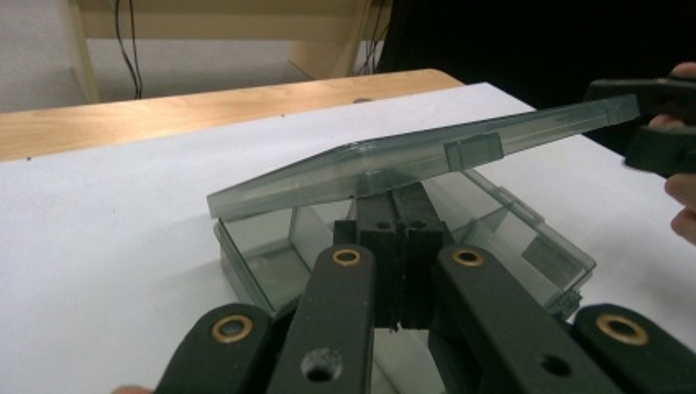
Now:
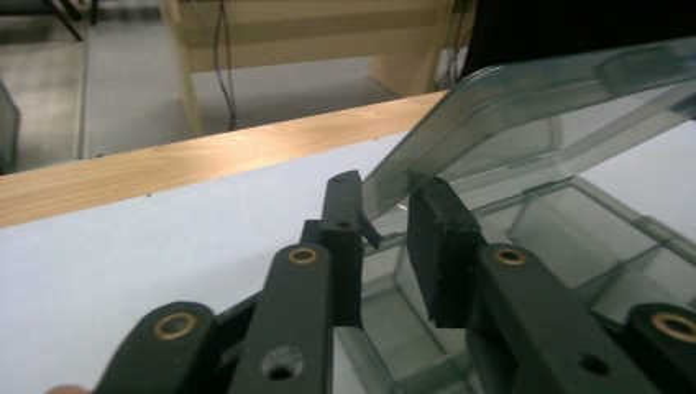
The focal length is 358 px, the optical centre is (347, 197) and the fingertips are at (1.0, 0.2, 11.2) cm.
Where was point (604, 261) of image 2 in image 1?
[463, 219]
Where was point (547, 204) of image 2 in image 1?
[432, 181]
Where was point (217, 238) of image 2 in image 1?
[111, 203]
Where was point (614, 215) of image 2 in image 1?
[477, 186]
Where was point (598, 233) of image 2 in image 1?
[460, 198]
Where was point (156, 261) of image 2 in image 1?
[38, 225]
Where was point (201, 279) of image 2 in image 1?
[91, 241]
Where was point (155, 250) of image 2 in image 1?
[36, 213]
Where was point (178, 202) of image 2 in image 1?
[65, 167]
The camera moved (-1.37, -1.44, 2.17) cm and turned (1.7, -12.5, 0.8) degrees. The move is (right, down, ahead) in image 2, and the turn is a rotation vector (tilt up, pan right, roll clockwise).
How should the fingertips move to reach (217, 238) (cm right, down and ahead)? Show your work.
In image 1: (111, 203)
Lens distortion: small
With the camera's turn undone = (111, 203) rotated by (-1.7, 12.5, -0.8) degrees = (210, 215)
Disparity in y = 215 - 238 = -23 px
Pixels from centre = 215 - 197 = 18 px
Depth = (focal length · move down - pixels from centre · move ahead) / disparity = (358 · (-1.44) - 18 · 2.17) / (-23) = (-515.52 - 39.06) / (-23) = -554.58 / (-23) = 24.1 cm
Right of the camera = (x - centre x) · depth / focal length = (217 - 347) · 24.1 / 358 = -8.8 cm
Down from the camera = (y - centre y) · depth / focal length = (238 - 197) · 24.1 / 358 = 2.8 cm
From the fingertips = (right, down, depth) - fingertips = (-8.8, 2.8, 24.1) - (1.0, 0.2, 11.2) = (-9.8, 2.6, 12.9) cm
Would closing now pinch that exact spot? no
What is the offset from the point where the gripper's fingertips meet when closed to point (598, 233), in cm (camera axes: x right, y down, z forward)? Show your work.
In image 1: (460, 198)
Lens distortion: small
With the camera's turn undone = (460, 198) rotated by (-1.7, 12.5, -0.8) degrees = (554, 207)
Disparity in x = 554 - 598 = -44 px
Pixels from centre = 554 - 347 = 207 px
Depth = (focal length · move right - pixels from centre · move ahead) / disparity = (358 · (-1.37) - 207 · 2.17) / (-44) = (-490.46 - 449.19) / (-44) = -939.65 / (-44) = 21.4 cm
Right of the camera ≈ 15.2 cm
Down from the camera ≈ 2.2 cm
From the fingertips = (right, down, depth) - fingertips = (15.2, 2.2, 21.4) - (1.0, 0.2, 11.2) = (14.2, 2.0, 10.2) cm
Would closing now pinch that exact spot? no
